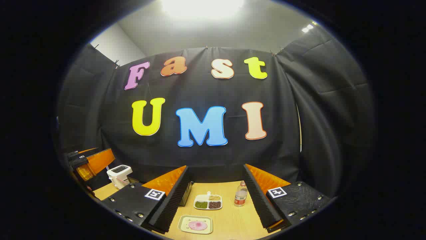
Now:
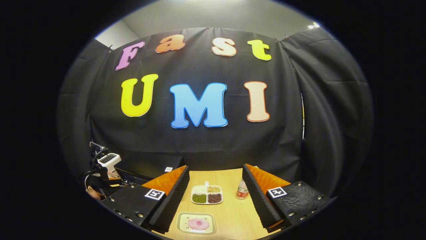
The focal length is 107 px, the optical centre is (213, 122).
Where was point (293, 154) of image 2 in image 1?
[292, 166]
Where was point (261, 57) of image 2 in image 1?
[257, 76]
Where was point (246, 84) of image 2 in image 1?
[243, 106]
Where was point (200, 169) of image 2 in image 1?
[204, 181]
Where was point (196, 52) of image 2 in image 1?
[197, 75]
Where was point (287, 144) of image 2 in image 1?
[285, 157]
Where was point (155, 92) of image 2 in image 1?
[163, 115]
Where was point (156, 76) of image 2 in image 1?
[163, 99]
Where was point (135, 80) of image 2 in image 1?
[145, 102]
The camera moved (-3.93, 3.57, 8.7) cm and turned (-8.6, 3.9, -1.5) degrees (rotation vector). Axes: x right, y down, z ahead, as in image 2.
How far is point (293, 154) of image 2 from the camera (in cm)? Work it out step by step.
In image 1: (292, 166)
Lens distortion: too large to triangulate
Depth ≈ 63.1 cm
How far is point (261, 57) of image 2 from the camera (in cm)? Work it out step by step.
In image 1: (257, 76)
Lens distortion: too large to triangulate
Depth ≈ 60.2 cm
